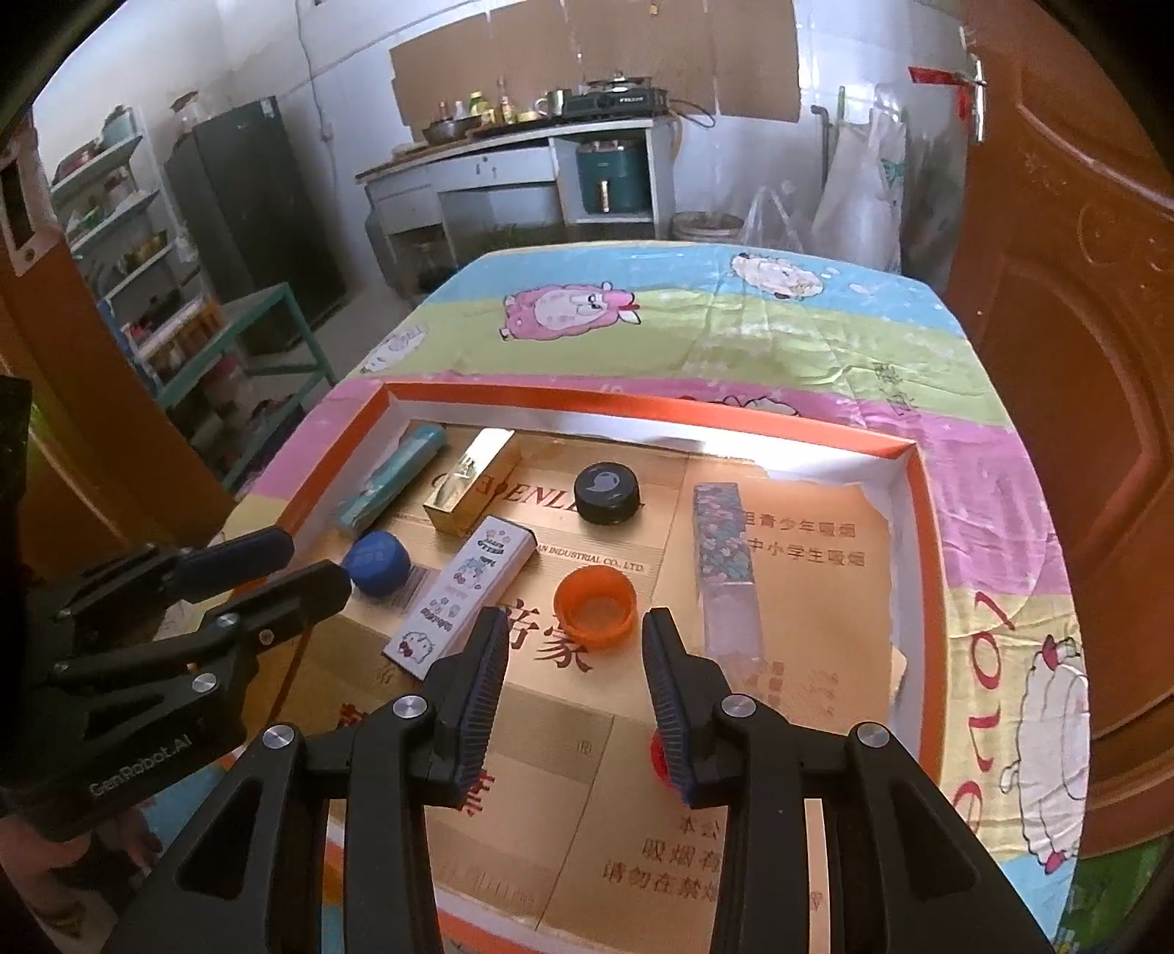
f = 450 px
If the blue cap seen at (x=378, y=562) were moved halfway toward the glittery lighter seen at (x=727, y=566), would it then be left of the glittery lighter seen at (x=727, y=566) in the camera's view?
yes

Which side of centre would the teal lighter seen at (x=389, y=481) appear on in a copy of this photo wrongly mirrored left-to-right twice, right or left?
left

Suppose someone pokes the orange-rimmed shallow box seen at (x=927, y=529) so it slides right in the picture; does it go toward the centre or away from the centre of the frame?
away from the centre

